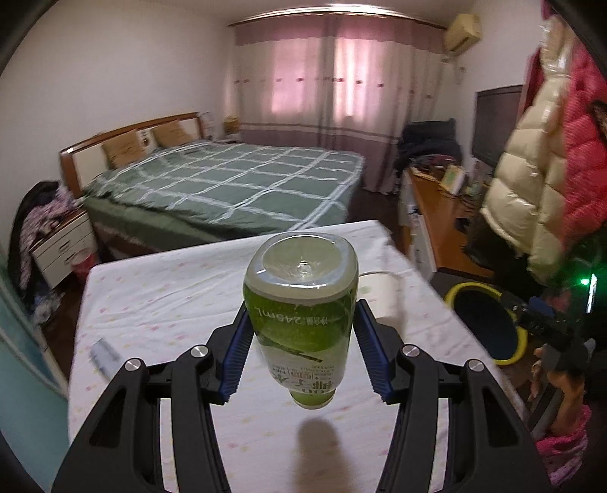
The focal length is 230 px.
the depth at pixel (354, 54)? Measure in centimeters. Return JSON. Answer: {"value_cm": 211.9}
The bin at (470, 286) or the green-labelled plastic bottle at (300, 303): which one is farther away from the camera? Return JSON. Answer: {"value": "bin"}
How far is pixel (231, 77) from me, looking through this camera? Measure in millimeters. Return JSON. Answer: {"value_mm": 2700}
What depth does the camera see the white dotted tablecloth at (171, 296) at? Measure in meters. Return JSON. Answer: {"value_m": 0.333}
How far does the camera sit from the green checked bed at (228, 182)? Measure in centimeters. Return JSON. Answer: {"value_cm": 133.9}
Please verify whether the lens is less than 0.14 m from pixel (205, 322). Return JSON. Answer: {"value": false}
